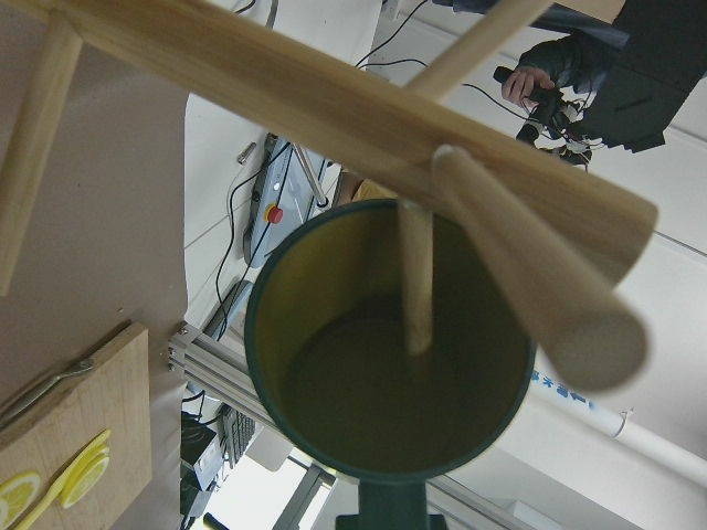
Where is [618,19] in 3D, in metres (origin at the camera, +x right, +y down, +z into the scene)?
(0.403, -0.378, 0.778)

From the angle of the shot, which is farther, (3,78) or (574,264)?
(3,78)

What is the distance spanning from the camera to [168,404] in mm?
673

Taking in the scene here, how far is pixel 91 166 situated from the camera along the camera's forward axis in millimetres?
355

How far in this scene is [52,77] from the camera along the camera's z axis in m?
0.142

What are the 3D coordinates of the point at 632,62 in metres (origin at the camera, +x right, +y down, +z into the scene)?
(0.432, -0.318, 0.791)

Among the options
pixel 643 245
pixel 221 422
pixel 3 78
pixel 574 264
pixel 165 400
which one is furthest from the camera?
pixel 221 422

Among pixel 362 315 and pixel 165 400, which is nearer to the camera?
pixel 362 315

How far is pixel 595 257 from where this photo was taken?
0.107 metres

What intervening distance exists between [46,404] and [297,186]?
60.1 cm

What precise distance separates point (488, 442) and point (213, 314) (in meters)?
0.848

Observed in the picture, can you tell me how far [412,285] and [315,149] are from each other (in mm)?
50

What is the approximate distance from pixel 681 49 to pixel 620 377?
893 millimetres

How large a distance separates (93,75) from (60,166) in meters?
0.062

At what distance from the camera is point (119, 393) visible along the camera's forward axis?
513 millimetres

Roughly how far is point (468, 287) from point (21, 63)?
0.882 feet

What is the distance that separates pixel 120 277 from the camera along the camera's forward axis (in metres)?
0.449

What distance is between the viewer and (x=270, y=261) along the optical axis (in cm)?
14.7

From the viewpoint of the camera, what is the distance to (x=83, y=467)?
0.493 meters

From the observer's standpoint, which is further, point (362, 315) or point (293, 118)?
point (362, 315)

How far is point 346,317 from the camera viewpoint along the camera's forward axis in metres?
0.197

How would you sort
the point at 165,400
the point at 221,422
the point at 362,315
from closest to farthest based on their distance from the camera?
the point at 362,315 < the point at 165,400 < the point at 221,422

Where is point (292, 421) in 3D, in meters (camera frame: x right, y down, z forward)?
(-0.022, 0.055, 0.182)
